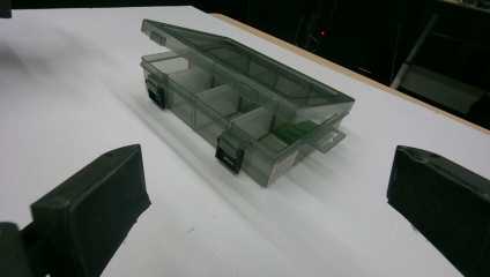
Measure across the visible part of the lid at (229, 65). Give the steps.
Real size ≈ 20.1 cm
Edge pixels: (143, 23), (331, 114)
Apparent size = √((331 − 143)² + (114 − 23)²) = 209 px
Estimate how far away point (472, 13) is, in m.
0.816
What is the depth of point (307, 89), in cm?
28.4
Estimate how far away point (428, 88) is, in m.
1.437
